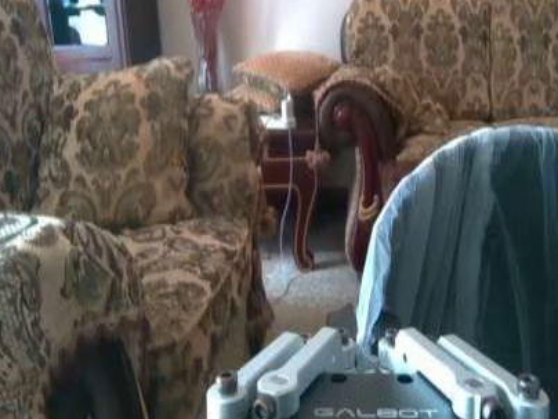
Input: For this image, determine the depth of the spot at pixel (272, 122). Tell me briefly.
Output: Roughly 1.96 metres.
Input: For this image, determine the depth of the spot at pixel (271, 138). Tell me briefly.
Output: Roughly 1.98 metres.
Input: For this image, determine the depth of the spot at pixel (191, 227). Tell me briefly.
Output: Roughly 1.21 metres.
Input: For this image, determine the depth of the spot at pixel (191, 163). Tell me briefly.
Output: Roughly 1.36 metres.
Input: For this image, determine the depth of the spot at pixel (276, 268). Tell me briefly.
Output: Roughly 2.13 metres.
